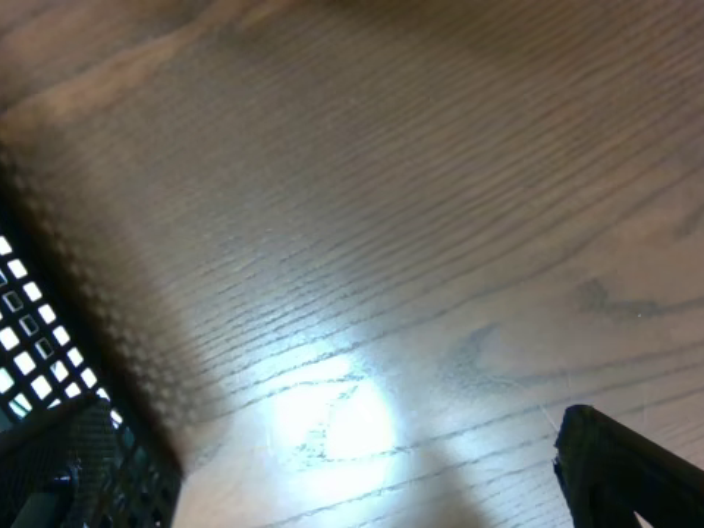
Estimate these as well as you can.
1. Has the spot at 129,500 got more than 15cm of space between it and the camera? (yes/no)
Yes.
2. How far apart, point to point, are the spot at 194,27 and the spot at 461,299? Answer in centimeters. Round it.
18cm.
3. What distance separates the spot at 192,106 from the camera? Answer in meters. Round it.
0.22m.
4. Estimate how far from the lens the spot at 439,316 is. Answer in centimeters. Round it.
25cm.
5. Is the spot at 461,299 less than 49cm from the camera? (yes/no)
Yes.
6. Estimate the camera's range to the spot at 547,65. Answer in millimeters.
217mm.
